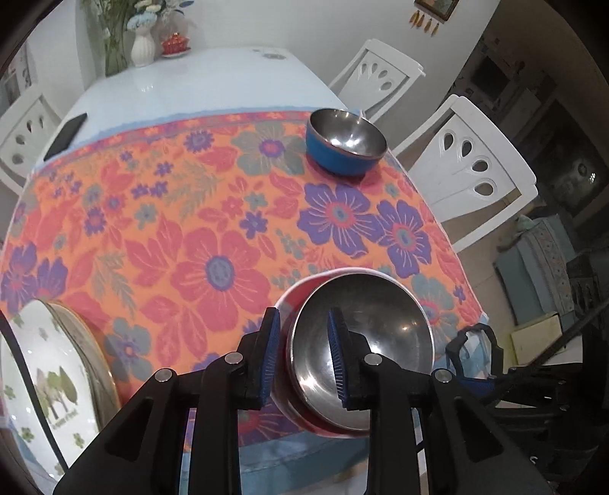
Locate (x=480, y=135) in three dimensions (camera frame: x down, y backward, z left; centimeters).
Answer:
(-30.4, -40.8, -45.6)

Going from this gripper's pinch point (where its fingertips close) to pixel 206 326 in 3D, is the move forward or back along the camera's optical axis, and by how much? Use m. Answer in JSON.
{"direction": "forward", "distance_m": 0.066}

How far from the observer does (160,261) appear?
0.698 feet

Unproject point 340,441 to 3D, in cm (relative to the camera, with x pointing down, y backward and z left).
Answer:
(18.1, -17.2, -3.7)

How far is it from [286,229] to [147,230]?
163 millimetres

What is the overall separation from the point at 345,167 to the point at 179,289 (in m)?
0.245

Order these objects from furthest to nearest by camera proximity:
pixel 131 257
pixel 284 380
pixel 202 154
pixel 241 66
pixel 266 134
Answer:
pixel 241 66
pixel 266 134
pixel 202 154
pixel 131 257
pixel 284 380

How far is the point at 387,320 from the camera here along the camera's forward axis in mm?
176

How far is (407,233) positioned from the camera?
0.995ft

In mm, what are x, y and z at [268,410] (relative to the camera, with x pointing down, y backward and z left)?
(139, -174, 30)

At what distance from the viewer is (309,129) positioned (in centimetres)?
27.3

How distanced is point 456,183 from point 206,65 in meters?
0.791

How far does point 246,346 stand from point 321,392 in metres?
0.078

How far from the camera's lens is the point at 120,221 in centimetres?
21.8

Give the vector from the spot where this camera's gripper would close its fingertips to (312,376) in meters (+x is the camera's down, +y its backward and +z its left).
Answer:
(0.045, -0.008, -0.007)

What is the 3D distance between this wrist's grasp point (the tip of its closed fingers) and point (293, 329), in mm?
17

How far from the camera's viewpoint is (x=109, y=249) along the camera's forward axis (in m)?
0.201

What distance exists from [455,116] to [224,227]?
655mm

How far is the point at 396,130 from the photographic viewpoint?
1.303 m

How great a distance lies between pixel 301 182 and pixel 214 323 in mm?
206

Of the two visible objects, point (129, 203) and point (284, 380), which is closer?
point (284, 380)

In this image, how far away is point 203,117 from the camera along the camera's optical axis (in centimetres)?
34.0

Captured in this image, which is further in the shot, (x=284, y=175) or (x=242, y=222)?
(x=284, y=175)

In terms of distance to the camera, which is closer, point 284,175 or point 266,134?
point 284,175

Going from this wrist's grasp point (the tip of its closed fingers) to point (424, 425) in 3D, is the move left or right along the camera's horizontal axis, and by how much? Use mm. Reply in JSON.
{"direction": "right", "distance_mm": 41}

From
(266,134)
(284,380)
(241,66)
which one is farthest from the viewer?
(241,66)

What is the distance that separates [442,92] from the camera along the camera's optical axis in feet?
3.456
